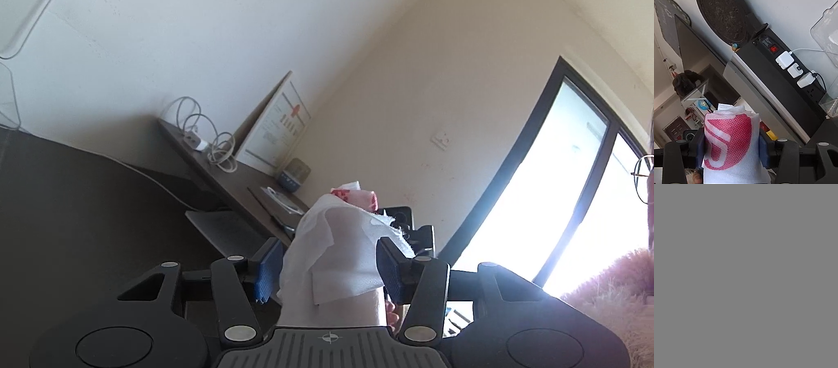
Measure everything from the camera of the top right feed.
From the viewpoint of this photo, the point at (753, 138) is 119 millimetres away.
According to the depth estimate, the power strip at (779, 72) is 761 millimetres from the camera.
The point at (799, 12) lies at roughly 624 millimetres from the camera.
